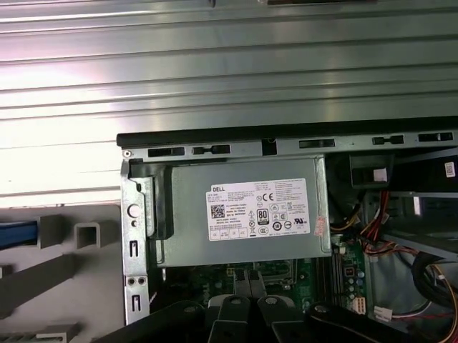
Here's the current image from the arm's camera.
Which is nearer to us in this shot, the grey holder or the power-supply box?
the power-supply box
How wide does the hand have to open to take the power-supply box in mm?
about 76 mm
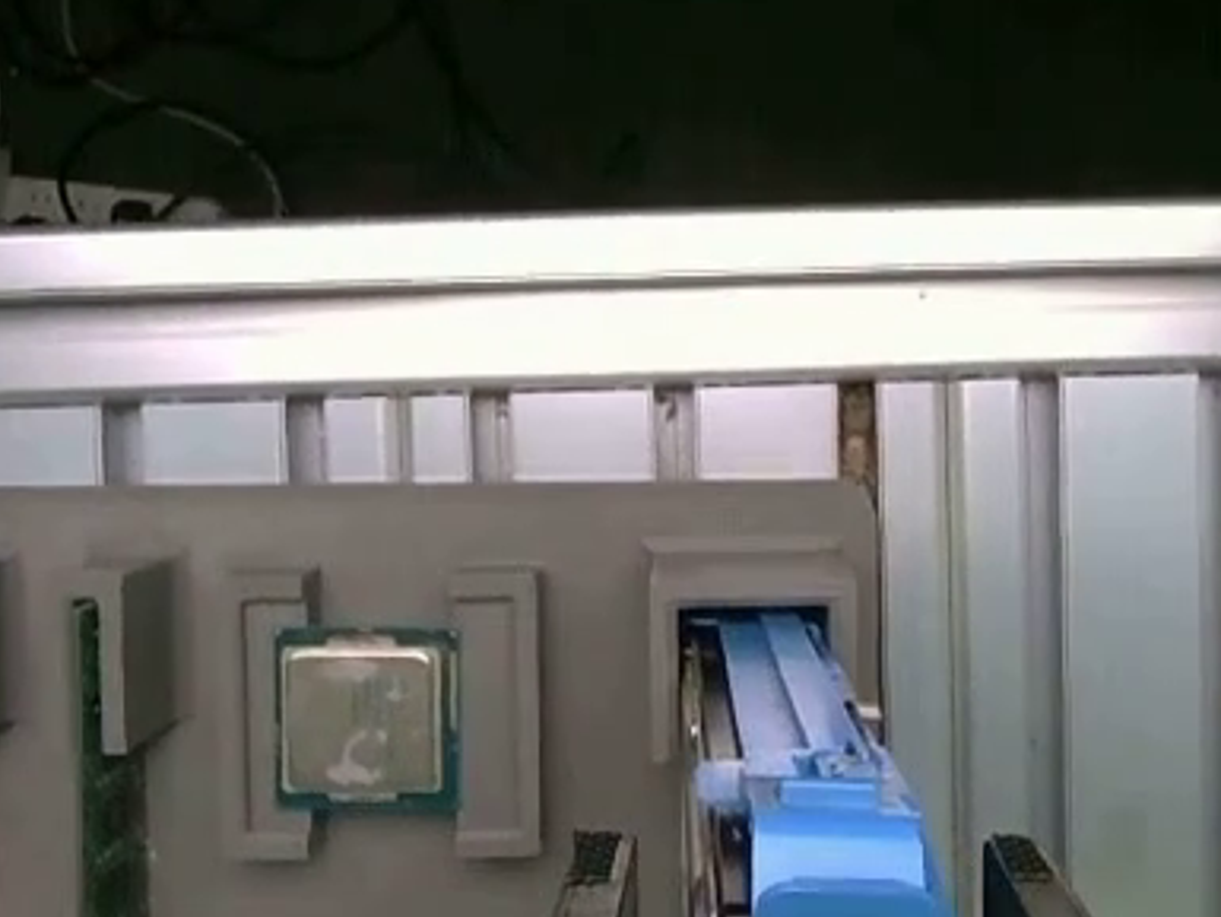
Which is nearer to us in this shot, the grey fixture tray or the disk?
the disk
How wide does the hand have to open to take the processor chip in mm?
about 36 mm
